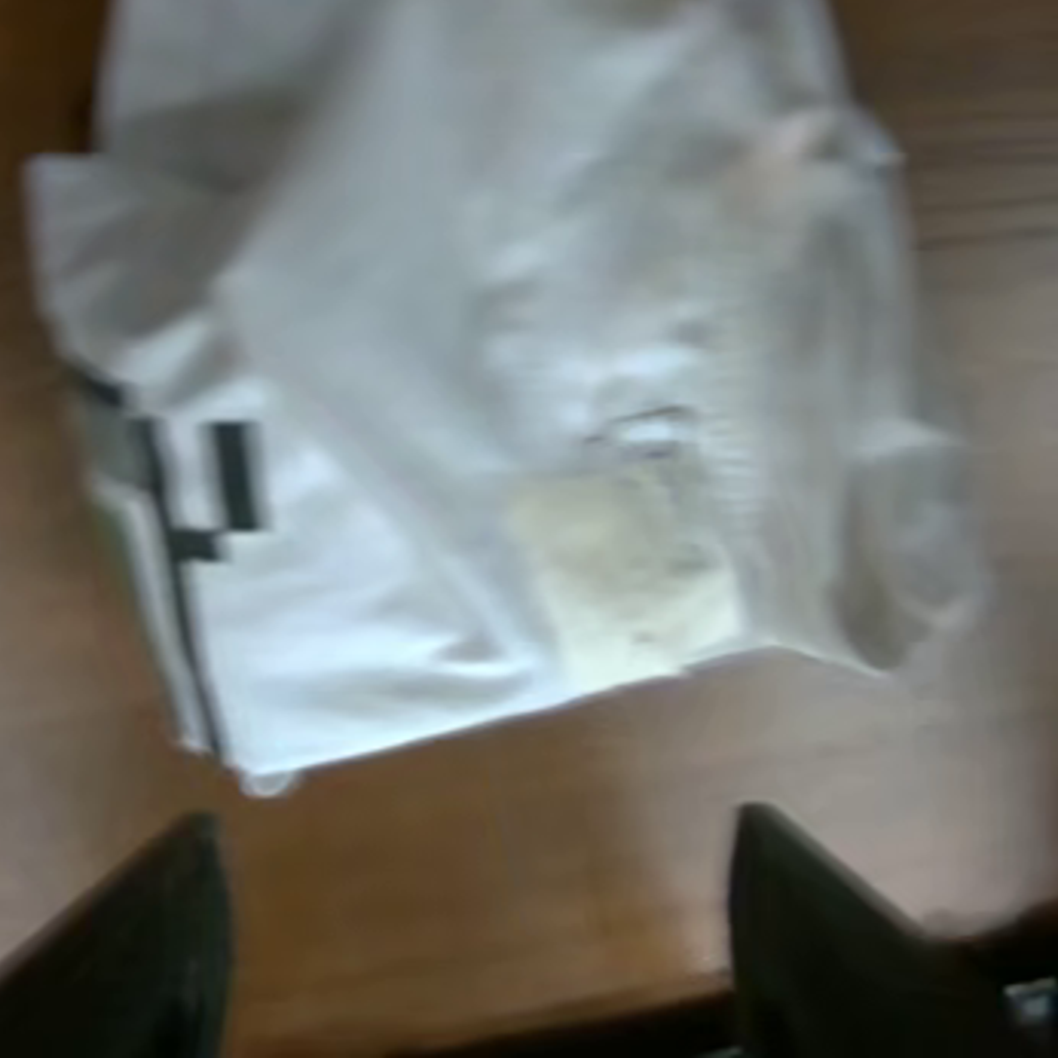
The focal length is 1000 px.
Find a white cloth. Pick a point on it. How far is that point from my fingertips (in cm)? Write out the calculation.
Where the fingertips would meet: pixel (476, 862), depth ~ 9.5 cm
White cloth: pixel (472, 258), depth ~ 22.6 cm
Forward = object depth - fingertip depth = 22.6 - 9.5 = 13.1 cm
Right of the fingertips ~ -0.2 cm
Down from the fingertips ~ -9.1 cm
Straight-line distance = sqrt(forward**2 + right**2 + down**2) = sqrt(13.1**2 + (-0.2)**2 + (-9.1)**2) = 16.0 cm
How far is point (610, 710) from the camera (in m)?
0.322
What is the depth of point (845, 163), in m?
0.234
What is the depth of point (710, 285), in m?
0.239
